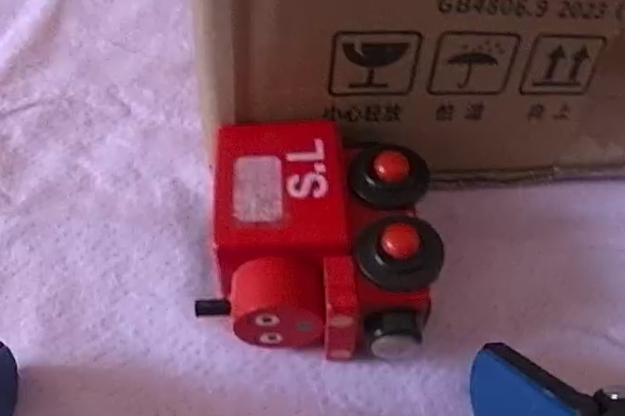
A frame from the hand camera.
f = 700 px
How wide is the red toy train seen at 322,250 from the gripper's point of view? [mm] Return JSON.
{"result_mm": 49}
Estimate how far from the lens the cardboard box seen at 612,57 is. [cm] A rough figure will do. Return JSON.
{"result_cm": 15}
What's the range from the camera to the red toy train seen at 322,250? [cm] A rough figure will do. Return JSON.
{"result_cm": 14}
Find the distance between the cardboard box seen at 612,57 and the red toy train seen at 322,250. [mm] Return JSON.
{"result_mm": 88}
